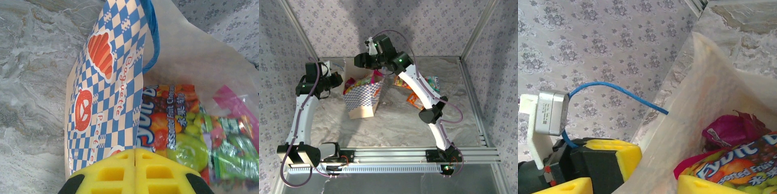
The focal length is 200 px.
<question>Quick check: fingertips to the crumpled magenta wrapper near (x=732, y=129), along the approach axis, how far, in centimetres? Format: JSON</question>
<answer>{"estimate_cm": 19.0}</answer>
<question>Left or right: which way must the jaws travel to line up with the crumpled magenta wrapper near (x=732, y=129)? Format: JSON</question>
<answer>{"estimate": "right"}</answer>
